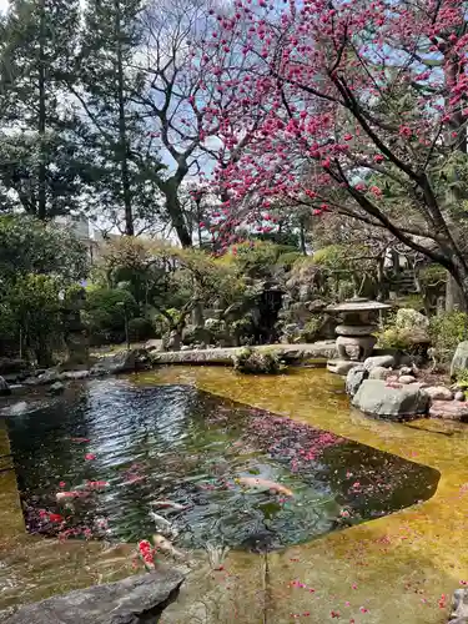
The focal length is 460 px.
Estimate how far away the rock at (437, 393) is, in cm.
602.0
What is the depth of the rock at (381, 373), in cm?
687.1
